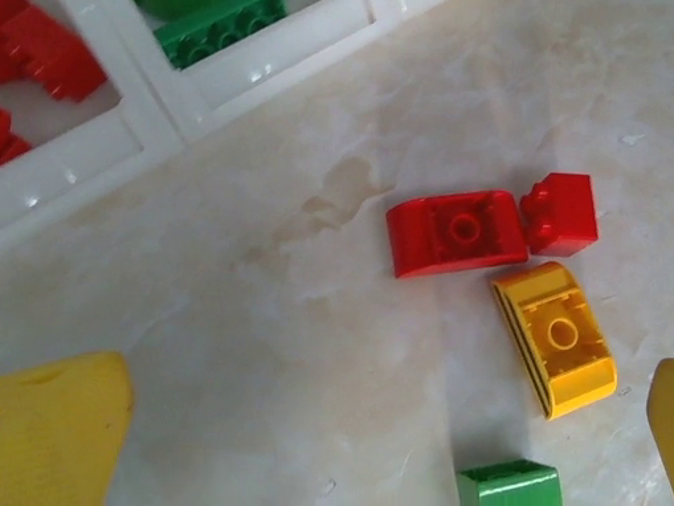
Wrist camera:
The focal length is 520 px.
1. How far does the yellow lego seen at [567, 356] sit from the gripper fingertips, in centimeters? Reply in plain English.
The gap between the jaw tips and the yellow lego seen at [567, 356] is about 14.8 centimeters.
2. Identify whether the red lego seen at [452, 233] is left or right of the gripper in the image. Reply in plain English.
The red lego seen at [452, 233] is positioned to the gripper's right.
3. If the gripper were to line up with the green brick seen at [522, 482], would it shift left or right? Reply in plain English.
Relative to my fingers, the green brick seen at [522, 482] is on my right.
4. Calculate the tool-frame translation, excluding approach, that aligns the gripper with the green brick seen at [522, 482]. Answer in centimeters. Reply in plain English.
The in-plane displacement from the gripper axis to the green brick seen at [522, 482] amounts to 4.9 centimeters right and 10.6 centimeters down.
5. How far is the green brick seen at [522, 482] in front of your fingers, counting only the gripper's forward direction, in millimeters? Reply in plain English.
Along the tool axis, the green brick seen at [522, 482] sits beyond the tool tip by 54 millimeters.
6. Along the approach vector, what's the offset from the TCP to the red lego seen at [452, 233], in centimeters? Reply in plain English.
Looking down the gripper's axis, the fingertips are behind the red lego seen at [452, 233] by 13.1 centimeters.
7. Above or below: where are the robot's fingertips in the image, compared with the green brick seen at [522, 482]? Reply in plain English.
The robot's fingertips appear above the green brick seen at [522, 482] in the image.
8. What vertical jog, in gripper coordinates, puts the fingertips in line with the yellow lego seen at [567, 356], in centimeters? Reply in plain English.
In the end effector's frame, the vertical correction needed to align with the yellow lego seen at [567, 356] is 8.5 centimeters down.
